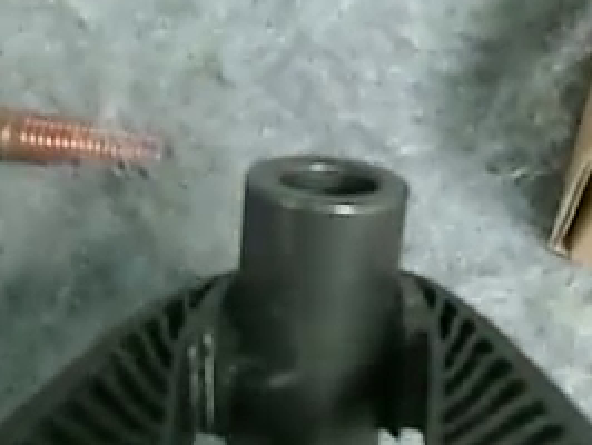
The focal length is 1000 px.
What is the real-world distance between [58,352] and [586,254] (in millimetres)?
90

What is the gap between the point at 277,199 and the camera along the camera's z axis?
110 millimetres

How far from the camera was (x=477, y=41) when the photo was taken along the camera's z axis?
0.635 feet

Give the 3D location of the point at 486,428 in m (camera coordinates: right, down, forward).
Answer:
(0.018, 0.020, 0.098)

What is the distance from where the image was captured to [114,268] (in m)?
0.178

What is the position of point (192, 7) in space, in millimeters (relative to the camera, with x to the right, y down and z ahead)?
(-21, -43, 199)

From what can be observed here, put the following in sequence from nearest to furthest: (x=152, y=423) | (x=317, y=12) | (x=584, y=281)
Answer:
(x=152, y=423)
(x=584, y=281)
(x=317, y=12)

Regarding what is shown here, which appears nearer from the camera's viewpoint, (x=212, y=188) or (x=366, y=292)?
(x=366, y=292)

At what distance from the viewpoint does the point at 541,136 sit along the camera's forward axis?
18.4 centimetres

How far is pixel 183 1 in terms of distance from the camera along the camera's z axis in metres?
0.200

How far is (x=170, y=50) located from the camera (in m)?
0.195

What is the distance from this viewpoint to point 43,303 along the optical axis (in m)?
0.176

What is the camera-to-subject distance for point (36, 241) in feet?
0.593

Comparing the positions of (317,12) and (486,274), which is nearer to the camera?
(486,274)

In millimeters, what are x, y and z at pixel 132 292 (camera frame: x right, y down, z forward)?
(-28, 12, 176)

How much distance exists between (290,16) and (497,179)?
0.174ft

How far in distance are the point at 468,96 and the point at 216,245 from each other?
55 millimetres

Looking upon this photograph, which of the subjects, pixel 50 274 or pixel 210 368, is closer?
pixel 210 368

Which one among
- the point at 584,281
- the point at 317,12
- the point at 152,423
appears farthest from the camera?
the point at 317,12

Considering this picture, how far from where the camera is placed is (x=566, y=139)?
18.4 cm

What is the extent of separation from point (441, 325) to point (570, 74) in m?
0.090

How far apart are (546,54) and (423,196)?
4.0 centimetres

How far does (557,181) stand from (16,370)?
0.099m
